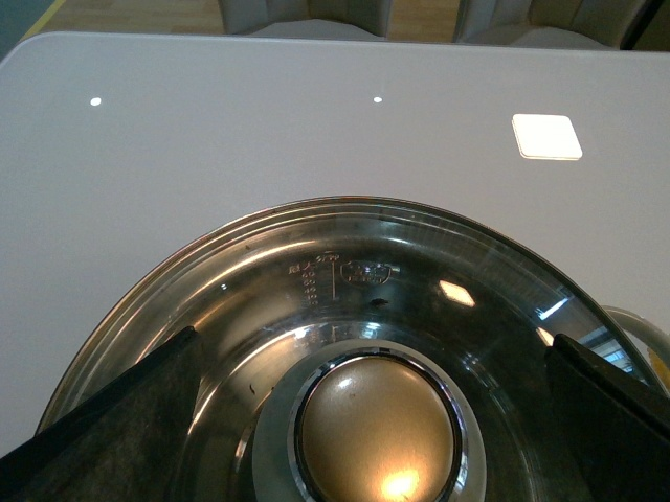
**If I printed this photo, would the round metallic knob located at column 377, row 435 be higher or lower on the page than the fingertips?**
lower

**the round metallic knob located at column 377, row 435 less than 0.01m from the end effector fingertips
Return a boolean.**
false

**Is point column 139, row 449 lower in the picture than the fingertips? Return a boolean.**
true

